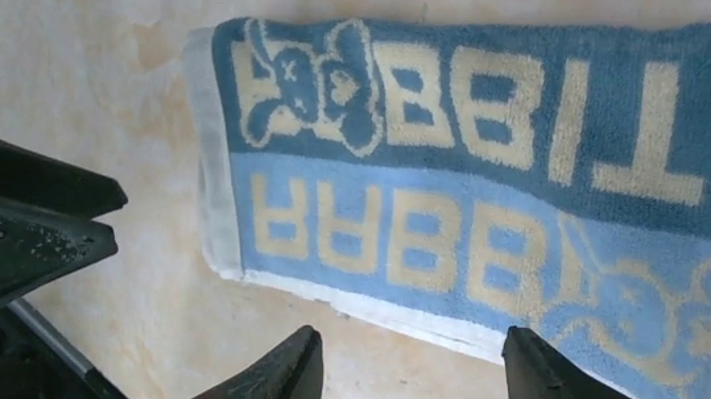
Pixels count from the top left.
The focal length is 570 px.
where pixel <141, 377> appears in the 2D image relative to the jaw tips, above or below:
Below
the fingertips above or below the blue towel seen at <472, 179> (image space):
Below
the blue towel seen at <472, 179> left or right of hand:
Right
